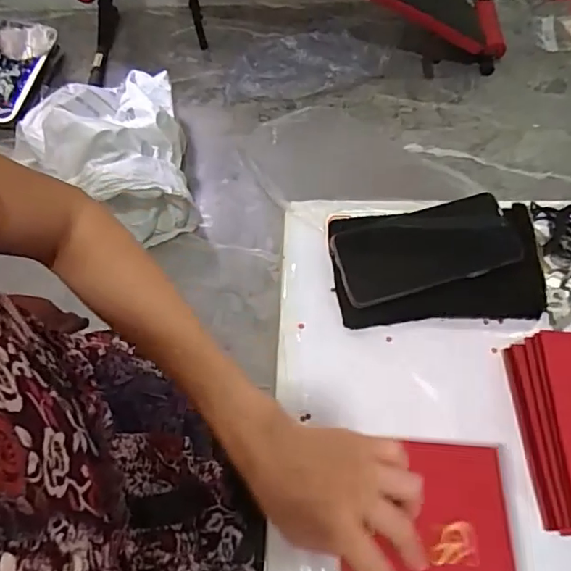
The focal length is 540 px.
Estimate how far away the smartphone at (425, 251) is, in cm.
51.0
